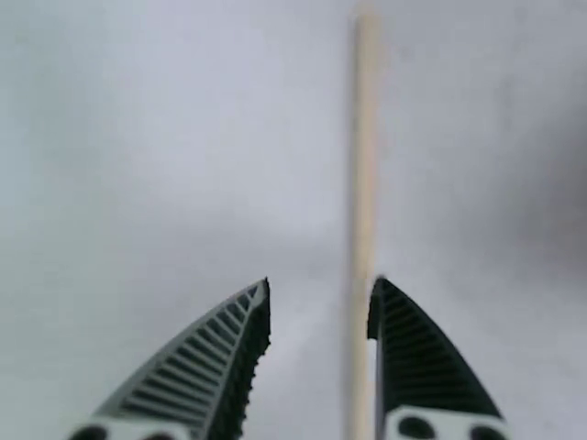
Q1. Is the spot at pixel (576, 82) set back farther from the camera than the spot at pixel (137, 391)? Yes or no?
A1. Yes.

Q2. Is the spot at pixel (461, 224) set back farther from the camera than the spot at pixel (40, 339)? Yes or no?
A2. No.

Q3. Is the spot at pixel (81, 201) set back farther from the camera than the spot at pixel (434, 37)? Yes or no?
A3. Yes.

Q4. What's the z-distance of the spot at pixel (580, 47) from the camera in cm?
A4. 11.7

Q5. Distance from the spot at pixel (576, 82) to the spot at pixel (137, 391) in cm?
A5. 14.0

